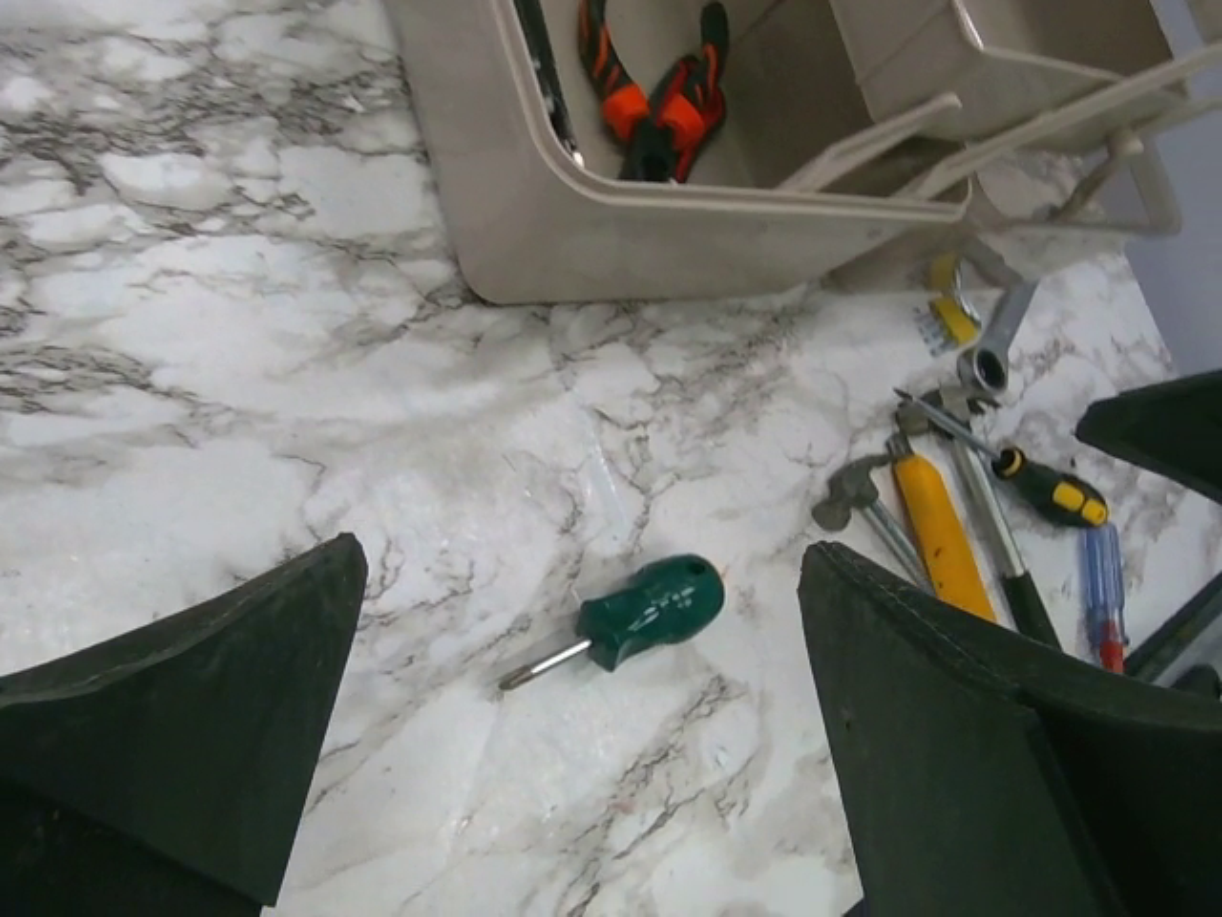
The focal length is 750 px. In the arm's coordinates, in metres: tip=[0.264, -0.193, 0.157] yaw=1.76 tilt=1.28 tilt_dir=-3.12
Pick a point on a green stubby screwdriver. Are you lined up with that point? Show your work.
Green stubby screwdriver: at (621, 621)
Spot straight below the gripper: (404, 642)
Gap right in the picture ~ 0.074 m
Gap up in the picture ~ 0.009 m
Picture right, in the arm's axes = (cos(yaw), sin(yaw)) = (cos(1.76), sin(1.76)) = (-0.188, 0.982)
Picture up, in the arm's axes = (-sin(yaw), cos(yaw)) = (-0.982, -0.188)
Move = gap right * picture right + gap up * picture up = 0.074 * (-0.188, 0.982) + 0.009 * (-0.982, -0.188) = (-0.023, 0.071) m
New position = tip + move = (0.264, -0.193) + (-0.023, 0.071) = (0.241, -0.122) m
Length of the move = sqrt((-0.023)**2 + 0.071**2) = 0.075 m
Lined up (within 0.02 m)? 0.075 >= 0.02, so no
